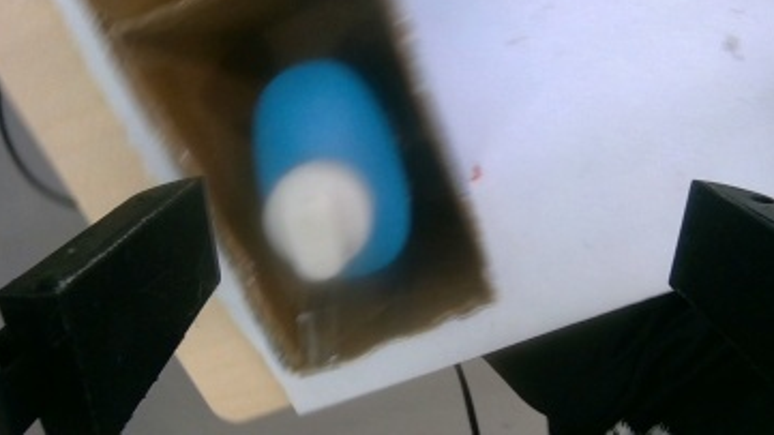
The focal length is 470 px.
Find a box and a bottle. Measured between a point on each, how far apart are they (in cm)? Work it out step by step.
Box: pixel (187, 39), depth ~ 20.2 cm
Bottle: pixel (333, 136), depth ~ 16.6 cm
Gap across the image ~ 8.3 cm
Depth gap = 20.2 - 16.6 = 3.6 cm
Total distance = sqrt(gap across the image**2 + depth gap**2) = sqrt(8.3**2 + 3.6**2) = 9.0 cm
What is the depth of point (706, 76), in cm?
31.0
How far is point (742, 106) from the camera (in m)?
0.315
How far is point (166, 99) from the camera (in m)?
0.176
